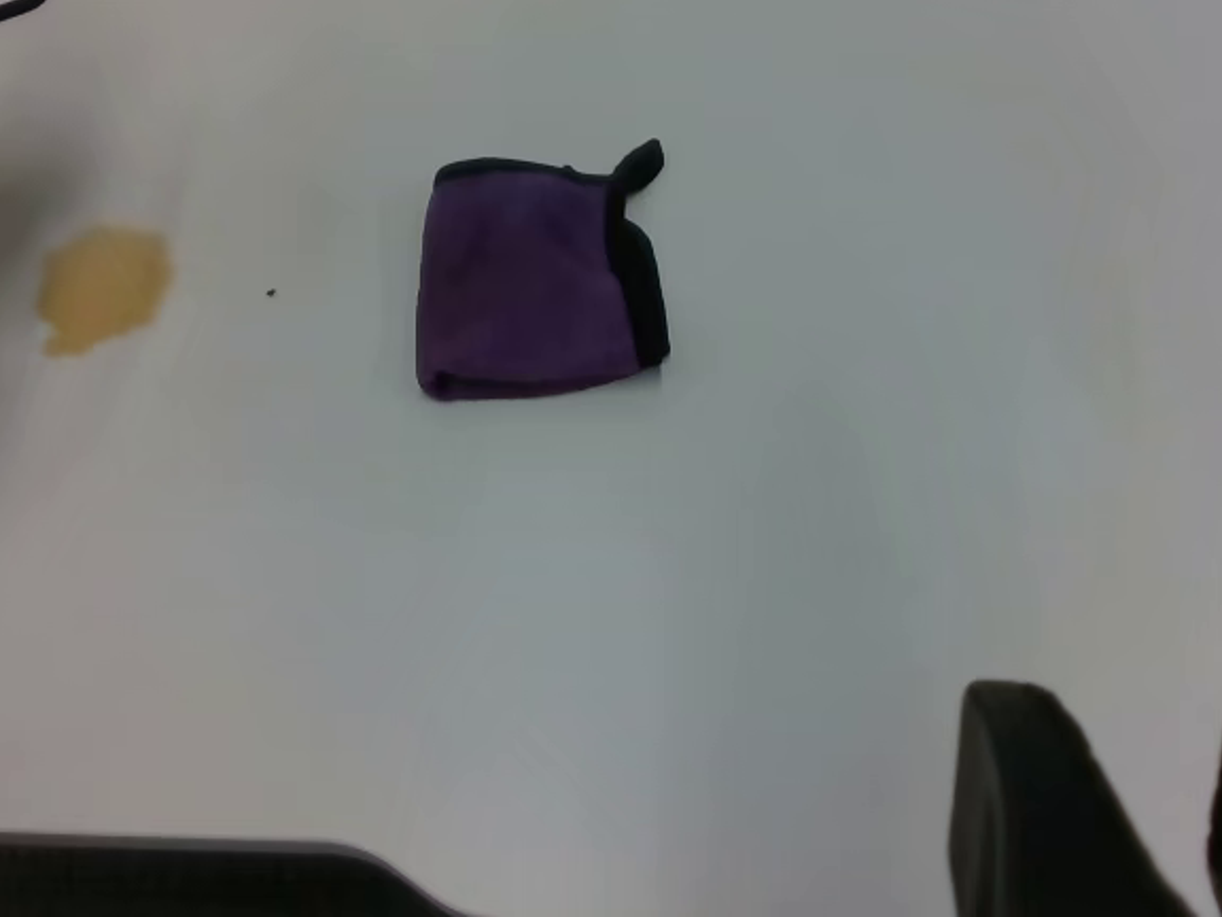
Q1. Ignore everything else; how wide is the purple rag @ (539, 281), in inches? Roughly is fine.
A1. Approximately 4in

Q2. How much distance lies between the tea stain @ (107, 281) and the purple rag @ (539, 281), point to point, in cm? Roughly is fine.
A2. Approximately 20cm

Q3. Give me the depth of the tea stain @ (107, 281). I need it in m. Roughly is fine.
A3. Approximately 0.60m

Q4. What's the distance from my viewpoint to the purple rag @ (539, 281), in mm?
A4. Approximately 577mm

